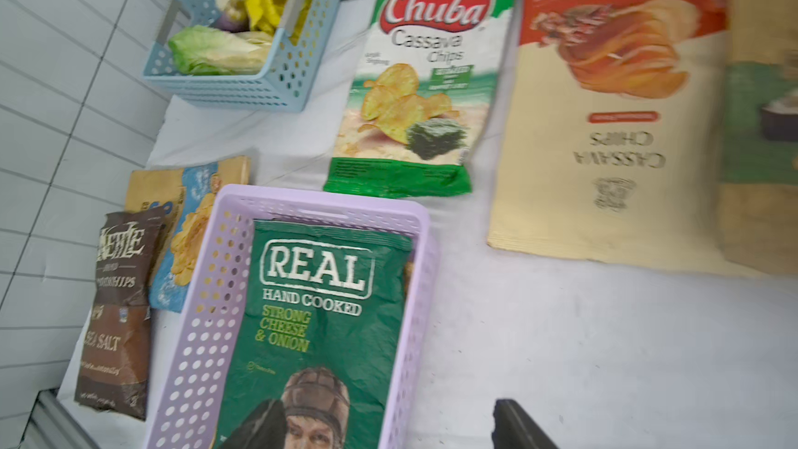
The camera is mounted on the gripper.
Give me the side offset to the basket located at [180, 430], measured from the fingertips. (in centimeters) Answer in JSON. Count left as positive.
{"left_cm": 22.9}
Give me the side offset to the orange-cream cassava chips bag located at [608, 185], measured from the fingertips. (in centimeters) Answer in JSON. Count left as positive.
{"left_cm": -18.8}
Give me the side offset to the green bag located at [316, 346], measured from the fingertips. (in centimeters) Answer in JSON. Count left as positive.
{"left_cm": 7.5}
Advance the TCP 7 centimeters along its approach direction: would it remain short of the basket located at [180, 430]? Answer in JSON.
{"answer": true}
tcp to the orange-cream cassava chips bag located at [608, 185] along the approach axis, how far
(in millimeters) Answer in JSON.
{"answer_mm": 197}
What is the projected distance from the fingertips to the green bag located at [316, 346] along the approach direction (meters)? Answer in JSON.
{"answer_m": 0.171}
